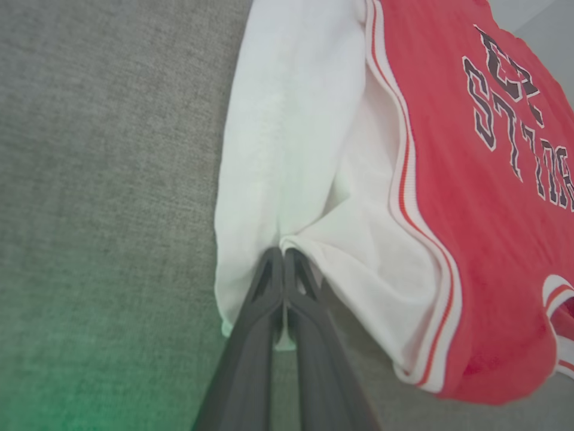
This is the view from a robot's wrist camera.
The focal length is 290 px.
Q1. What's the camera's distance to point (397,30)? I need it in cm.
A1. Roughly 15.3 cm

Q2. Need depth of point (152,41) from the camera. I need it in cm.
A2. Roughly 9.3 cm

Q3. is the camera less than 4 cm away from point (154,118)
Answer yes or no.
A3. No

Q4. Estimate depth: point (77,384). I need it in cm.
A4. Roughly 7.0 cm

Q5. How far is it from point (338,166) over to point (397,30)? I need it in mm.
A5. Roughly 99 mm

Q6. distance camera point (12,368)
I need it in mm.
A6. Roughly 66 mm

